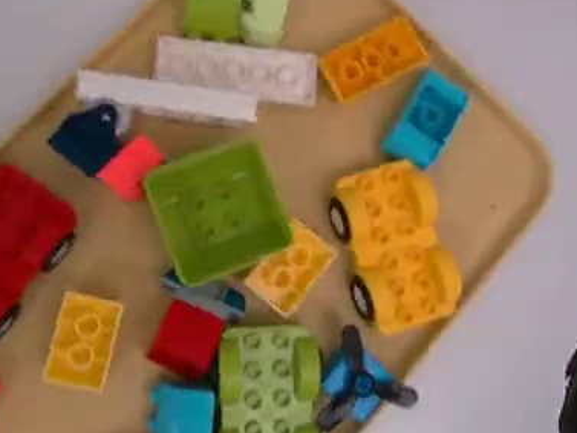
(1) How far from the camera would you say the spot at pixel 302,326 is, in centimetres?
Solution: 36.5 cm
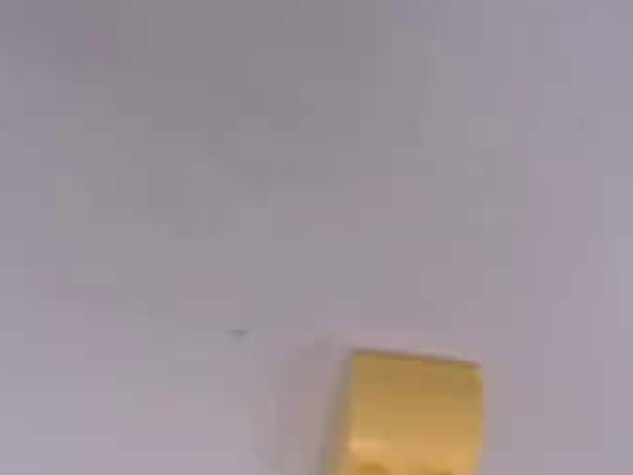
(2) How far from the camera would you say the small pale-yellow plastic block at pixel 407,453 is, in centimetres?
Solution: 16.5 cm
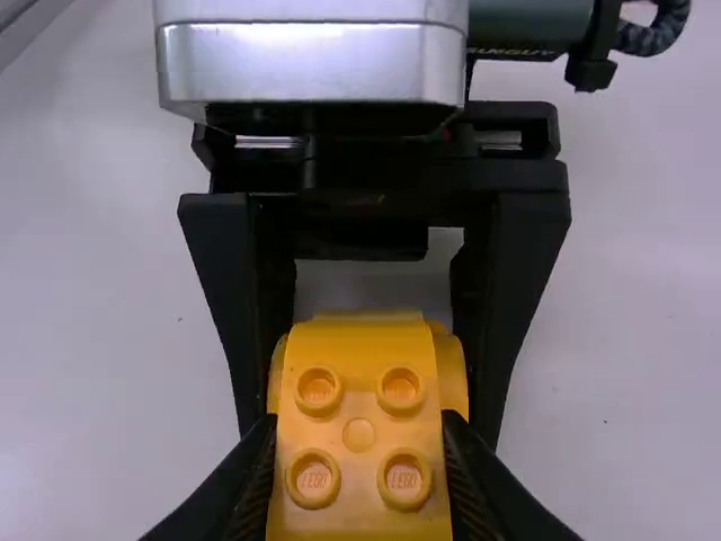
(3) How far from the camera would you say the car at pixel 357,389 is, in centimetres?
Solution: 9.1 cm
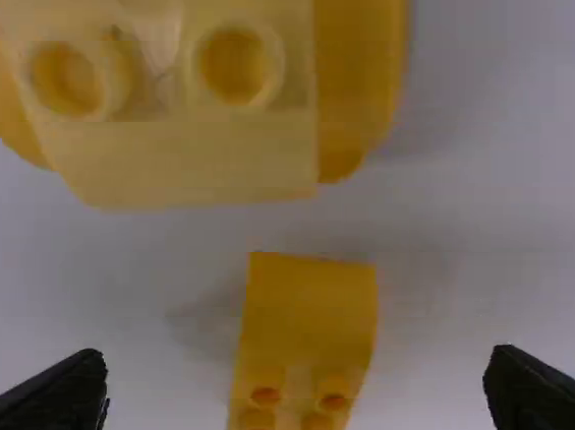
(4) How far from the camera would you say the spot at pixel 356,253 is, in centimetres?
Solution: 9.7 cm
